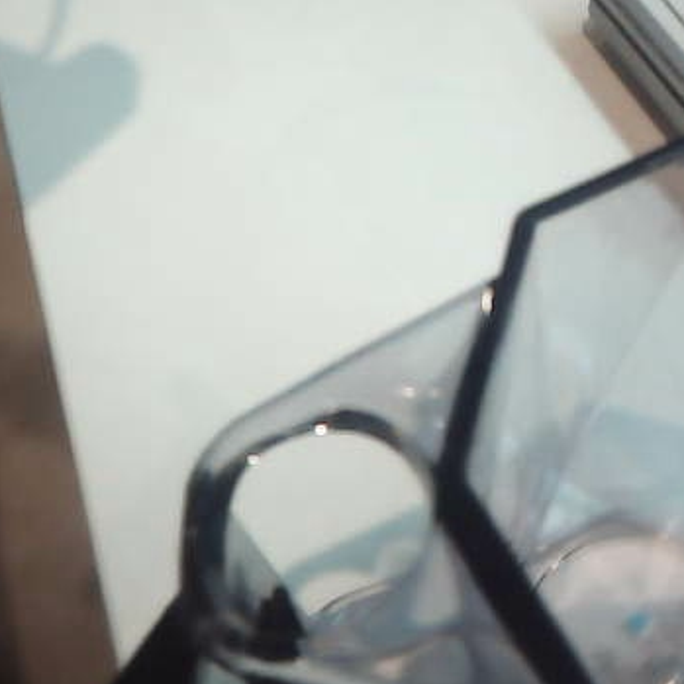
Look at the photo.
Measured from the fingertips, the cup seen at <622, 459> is 117 mm away.
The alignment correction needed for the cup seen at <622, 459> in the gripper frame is 71 mm to the right and 49 mm down.
